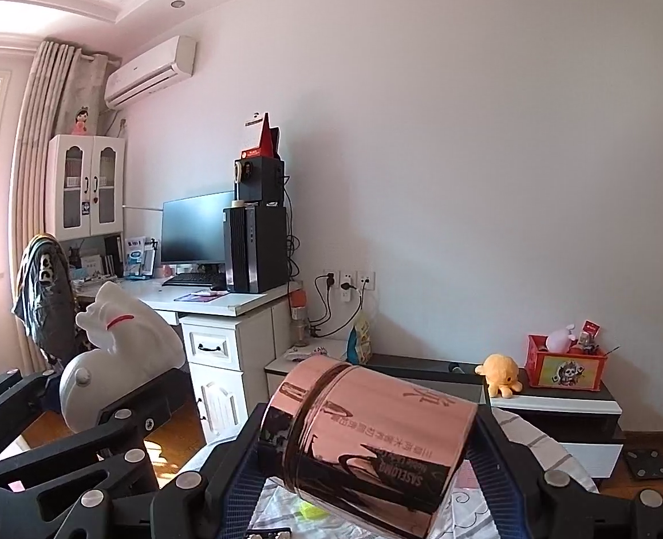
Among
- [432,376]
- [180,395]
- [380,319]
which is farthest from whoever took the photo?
[380,319]

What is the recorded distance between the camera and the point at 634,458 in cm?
104.8

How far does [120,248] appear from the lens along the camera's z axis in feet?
7.39

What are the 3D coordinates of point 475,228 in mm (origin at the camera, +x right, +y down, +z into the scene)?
(616, -190, 1437)

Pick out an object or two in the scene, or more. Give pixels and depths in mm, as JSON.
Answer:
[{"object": "rose-gold metal tin", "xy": [371, 445], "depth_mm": 76}]

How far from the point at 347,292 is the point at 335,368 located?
5.119ft

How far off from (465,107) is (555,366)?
1.18m

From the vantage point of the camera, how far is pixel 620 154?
45.24 inches

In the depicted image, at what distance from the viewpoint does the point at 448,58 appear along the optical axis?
1399 millimetres

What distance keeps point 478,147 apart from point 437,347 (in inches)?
36.77

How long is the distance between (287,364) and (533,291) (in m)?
1.12

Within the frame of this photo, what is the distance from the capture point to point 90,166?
1950 mm

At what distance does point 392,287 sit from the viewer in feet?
5.23

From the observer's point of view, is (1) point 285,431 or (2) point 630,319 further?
(2) point 630,319

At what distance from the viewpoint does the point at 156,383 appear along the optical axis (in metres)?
0.13

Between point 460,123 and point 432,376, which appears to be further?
point 460,123

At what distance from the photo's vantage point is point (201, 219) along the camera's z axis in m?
1.76

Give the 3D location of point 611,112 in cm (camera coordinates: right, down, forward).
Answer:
(124.8, -80.6, 114.1)
